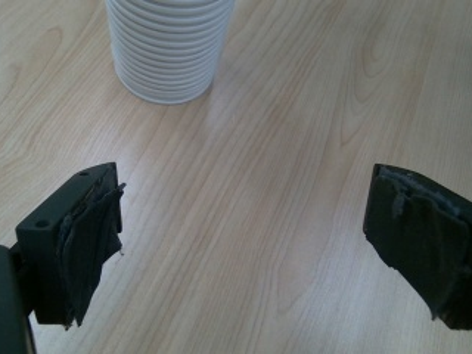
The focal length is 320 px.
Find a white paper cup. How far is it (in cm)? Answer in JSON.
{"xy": [168, 33], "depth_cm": 16.5}
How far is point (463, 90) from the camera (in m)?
0.280
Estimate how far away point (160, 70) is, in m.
0.191
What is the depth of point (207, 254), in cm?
18.8
